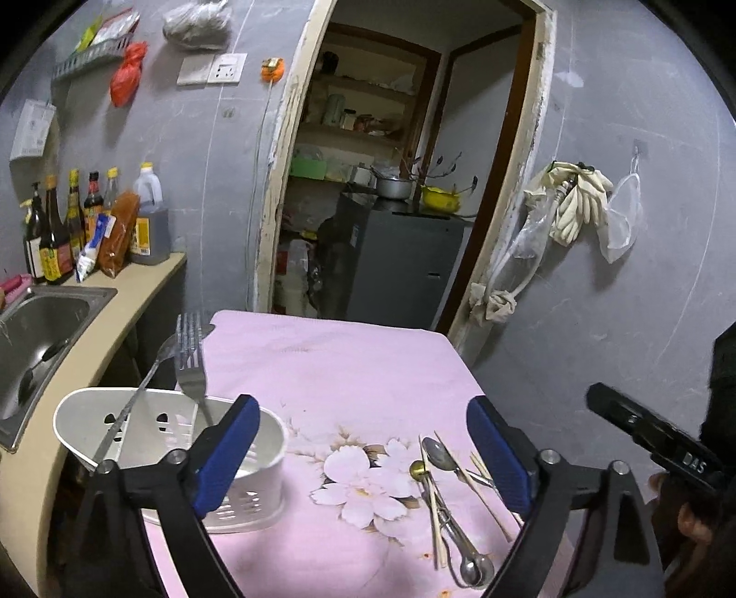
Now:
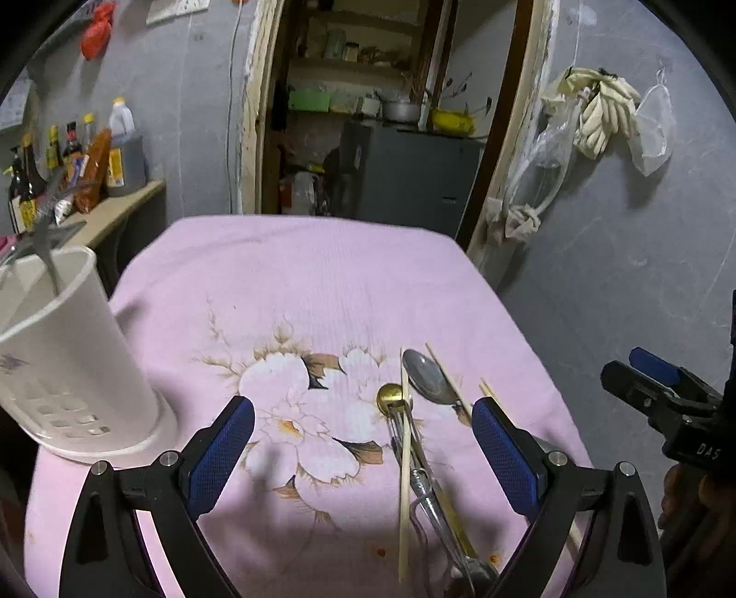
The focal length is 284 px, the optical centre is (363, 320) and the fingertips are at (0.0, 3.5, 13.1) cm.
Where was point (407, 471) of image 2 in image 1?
[435, 510]
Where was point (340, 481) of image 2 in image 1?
[398, 519]
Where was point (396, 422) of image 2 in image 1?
[423, 483]
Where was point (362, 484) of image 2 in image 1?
[411, 519]
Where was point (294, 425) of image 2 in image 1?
[365, 490]
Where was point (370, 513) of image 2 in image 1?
[417, 535]
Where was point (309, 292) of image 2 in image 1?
[354, 396]
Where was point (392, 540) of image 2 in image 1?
[431, 548]
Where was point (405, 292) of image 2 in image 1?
[419, 392]
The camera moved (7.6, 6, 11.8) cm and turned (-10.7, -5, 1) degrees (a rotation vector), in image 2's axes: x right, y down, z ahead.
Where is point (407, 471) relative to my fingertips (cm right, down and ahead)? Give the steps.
Match in image 1: (435, 510)
Lens distortion: too large to triangulate
Estimated depth ≈ 15.6 cm
Right of the camera ≈ 2.7 cm
Down from the camera ≈ 9.3 cm
From the fingertips = (right, down, depth) - fingertips = (2.7, 9.3, 15.6) - (0.0, 3.5, 13.1) = (2.7, 5.8, 2.5) cm
Would closing now pinch that exact spot? no
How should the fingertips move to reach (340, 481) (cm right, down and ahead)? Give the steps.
Match in image 1: (398, 519)
Lens distortion: too large to triangulate
Estimated depth ≈ 14.9 cm
Right of the camera ≈ -1.4 cm
Down from the camera ≈ 9.5 cm
From the fingertips = (right, down, depth) - fingertips = (-1.4, 9.5, 14.9) - (0.0, 3.5, 13.1) = (-1.4, 6.0, 1.8) cm
Would closing now pinch that exact spot? no
